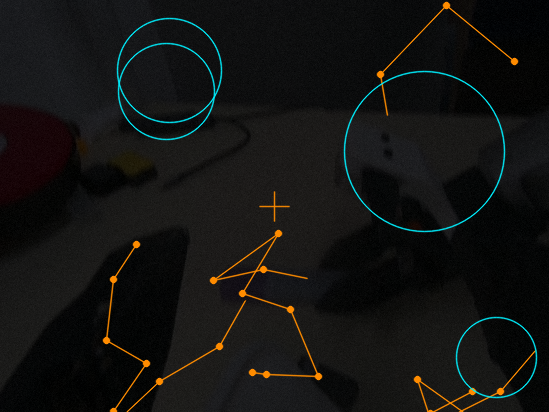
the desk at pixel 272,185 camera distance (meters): 0.443
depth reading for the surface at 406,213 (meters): 0.232
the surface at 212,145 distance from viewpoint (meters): 0.551
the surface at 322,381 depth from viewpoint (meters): 0.223
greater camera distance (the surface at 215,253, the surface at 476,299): surface at 215,253
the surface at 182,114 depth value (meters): 0.615
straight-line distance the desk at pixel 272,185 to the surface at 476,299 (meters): 0.361
